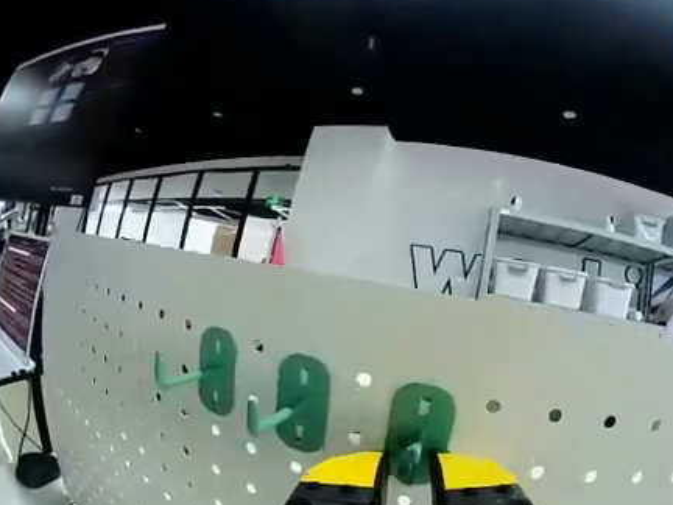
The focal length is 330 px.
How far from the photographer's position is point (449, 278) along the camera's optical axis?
8.132ft

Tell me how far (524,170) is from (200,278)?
287.5 cm

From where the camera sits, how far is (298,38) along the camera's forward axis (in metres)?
1.976

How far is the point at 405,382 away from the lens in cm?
11.5

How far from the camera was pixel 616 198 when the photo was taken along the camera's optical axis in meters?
2.067

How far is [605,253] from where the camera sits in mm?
1973

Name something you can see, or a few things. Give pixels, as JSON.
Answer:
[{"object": "laptop", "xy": [11, 296]}]

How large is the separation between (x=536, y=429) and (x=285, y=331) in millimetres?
109

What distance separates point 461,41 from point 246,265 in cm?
215.8

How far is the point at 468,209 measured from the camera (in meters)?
2.520

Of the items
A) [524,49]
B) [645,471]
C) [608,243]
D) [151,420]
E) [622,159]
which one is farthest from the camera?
[622,159]

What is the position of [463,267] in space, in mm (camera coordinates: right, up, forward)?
(993, -105, 2454)

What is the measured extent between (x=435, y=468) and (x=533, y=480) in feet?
0.144

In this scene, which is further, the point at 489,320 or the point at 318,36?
the point at 318,36

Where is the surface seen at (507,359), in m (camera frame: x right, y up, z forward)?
(0.061, -0.038, 0.102)

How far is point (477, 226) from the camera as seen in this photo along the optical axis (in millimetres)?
2469

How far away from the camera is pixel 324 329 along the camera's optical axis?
0.130m

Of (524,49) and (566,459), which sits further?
(524,49)
